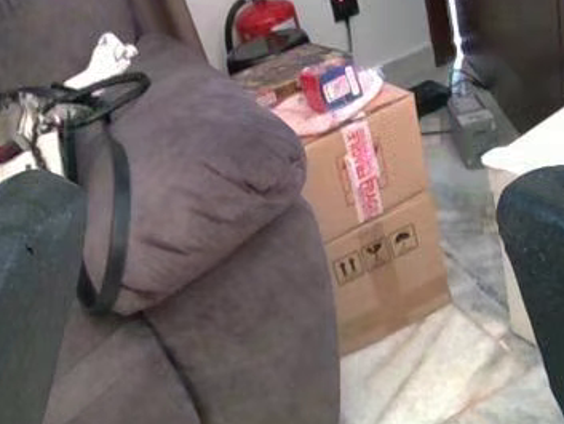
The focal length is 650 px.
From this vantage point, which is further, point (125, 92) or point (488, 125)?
point (488, 125)

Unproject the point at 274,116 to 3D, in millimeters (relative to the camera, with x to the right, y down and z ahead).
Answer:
(-11, -115, 770)

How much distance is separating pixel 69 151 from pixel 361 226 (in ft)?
1.58

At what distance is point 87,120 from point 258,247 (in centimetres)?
30.1

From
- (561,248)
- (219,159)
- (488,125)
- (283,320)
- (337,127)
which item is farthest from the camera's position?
(488,125)

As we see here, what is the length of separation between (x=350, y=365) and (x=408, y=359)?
0.10 m

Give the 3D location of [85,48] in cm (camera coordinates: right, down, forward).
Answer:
(-33.0, -27.3, 105.1)

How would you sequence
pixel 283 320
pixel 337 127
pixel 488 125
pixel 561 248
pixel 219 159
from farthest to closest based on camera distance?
pixel 488 125, pixel 337 127, pixel 283 320, pixel 219 159, pixel 561 248

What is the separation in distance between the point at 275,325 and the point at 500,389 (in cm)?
42.6

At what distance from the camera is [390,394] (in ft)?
3.55

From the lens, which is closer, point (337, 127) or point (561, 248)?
point (561, 248)

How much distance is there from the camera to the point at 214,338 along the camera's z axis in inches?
31.40

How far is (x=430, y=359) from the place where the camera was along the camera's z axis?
3.678 feet

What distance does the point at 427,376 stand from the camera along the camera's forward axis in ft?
3.58

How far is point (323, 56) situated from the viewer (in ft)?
3.70

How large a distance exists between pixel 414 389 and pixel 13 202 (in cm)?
106.5

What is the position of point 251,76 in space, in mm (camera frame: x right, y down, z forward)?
(-56, -244, 1146)

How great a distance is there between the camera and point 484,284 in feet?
4.00

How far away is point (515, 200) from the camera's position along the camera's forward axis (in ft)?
0.33

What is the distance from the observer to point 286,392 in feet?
2.87

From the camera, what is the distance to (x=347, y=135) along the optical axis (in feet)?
3.23

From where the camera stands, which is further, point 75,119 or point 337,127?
point 337,127

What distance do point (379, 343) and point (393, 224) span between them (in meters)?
0.23
